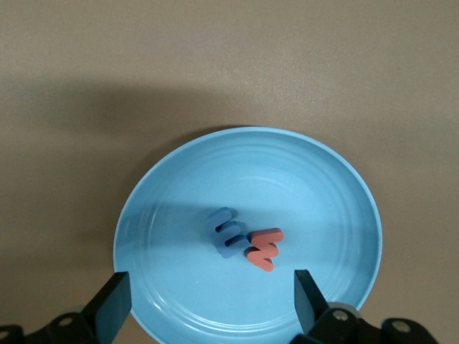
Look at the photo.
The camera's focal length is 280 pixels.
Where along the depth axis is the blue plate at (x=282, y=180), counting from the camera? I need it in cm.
around 20.8 cm
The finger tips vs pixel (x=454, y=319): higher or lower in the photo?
higher
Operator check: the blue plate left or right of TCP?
right
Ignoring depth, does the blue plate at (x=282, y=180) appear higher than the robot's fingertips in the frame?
yes
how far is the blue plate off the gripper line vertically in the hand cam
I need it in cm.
up: 4.8 cm
